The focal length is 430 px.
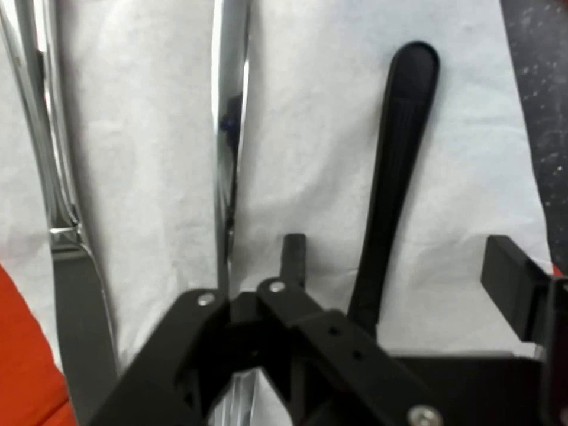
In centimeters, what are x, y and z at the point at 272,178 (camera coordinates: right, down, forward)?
(-0.4, -1.2, 15.6)

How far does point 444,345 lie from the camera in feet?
0.561

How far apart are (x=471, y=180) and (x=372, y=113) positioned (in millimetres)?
45

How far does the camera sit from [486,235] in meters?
0.160

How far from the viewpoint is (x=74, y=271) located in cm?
16.3

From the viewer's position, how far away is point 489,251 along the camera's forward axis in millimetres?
156

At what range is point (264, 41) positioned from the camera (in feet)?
0.476

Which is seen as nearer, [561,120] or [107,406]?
[107,406]

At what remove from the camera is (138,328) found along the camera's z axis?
0.170 m

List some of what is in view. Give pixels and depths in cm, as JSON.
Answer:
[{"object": "black-handled utensil", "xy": [401, 135], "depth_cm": 15.0}, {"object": "silver utensil", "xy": [228, 119], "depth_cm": 15.1}, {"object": "silver knife", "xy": [82, 319], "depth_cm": 16.7}]

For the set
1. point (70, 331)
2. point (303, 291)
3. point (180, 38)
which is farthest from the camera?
point (70, 331)

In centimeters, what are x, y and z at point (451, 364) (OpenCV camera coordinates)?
(3.6, 3.3, 9.1)

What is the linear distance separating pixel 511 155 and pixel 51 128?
16.1 cm

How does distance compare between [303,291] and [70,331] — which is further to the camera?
[70,331]

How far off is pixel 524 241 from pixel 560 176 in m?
0.028

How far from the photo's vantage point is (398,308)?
16.8cm

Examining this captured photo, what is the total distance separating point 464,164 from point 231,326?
0.101 meters

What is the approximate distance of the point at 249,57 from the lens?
0.146 metres
